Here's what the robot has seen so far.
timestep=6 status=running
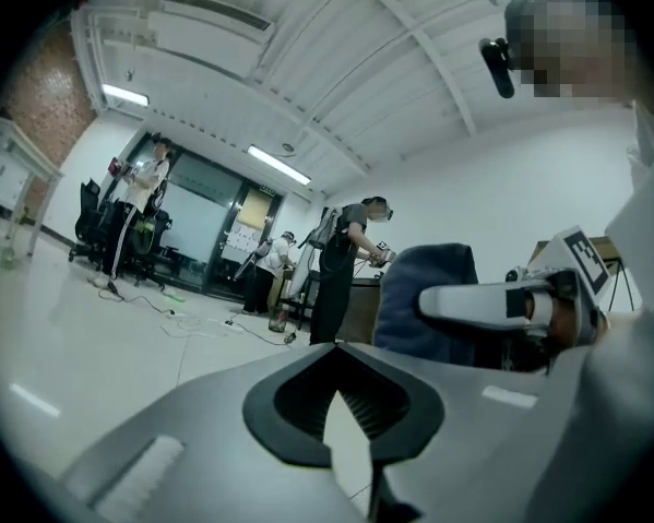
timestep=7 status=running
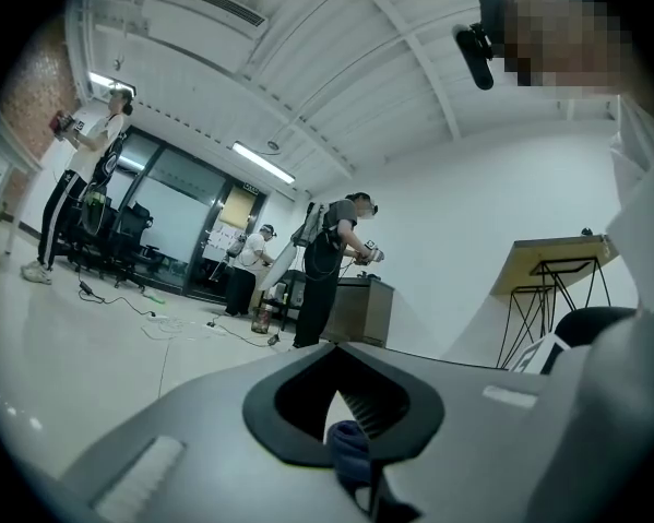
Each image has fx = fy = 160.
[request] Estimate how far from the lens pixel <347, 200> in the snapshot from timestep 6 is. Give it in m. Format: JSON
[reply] {"answer_m": 2.99}
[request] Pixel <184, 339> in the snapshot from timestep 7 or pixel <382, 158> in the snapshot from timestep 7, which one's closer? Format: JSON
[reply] {"answer": "pixel <184, 339> in the snapshot from timestep 7"}
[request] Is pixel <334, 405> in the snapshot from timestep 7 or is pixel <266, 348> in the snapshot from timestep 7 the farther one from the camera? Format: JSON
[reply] {"answer": "pixel <266, 348> in the snapshot from timestep 7"}
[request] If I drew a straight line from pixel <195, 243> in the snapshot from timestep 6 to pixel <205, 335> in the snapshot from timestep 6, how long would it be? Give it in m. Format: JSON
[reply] {"answer_m": 2.40}
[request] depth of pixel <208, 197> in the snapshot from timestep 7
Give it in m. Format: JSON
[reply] {"answer_m": 2.73}
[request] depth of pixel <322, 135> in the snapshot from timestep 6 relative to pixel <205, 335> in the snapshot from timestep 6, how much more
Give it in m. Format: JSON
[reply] {"answer_m": 1.18}
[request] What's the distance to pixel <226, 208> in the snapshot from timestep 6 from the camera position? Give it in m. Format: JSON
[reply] {"answer_m": 2.93}
